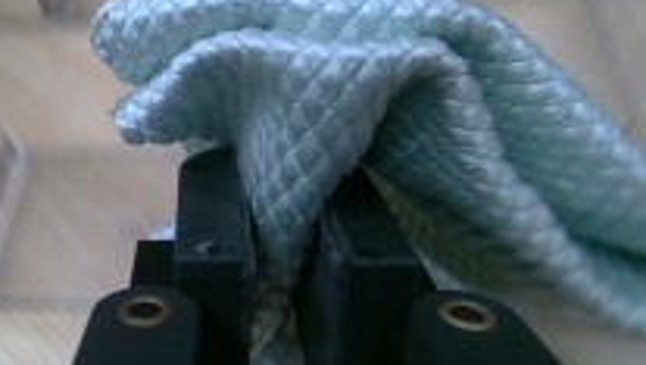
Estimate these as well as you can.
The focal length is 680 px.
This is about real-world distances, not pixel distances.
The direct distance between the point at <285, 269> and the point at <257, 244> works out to 0.5 cm.
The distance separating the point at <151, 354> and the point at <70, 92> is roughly 16.0 cm.
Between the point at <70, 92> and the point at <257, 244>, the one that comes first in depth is the point at <257, 244>.
